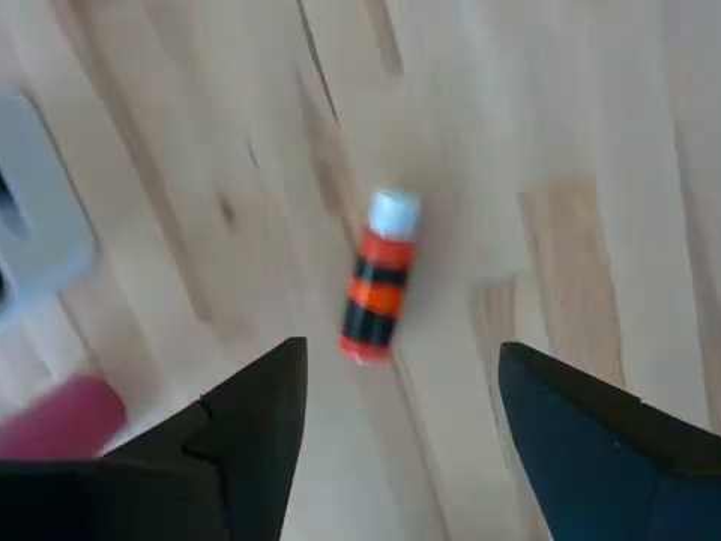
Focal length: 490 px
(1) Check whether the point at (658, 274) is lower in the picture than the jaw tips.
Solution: no
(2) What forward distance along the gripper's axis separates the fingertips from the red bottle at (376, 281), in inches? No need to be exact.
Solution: about 6 in
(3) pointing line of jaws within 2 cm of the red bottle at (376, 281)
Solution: no
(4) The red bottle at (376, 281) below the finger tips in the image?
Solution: no
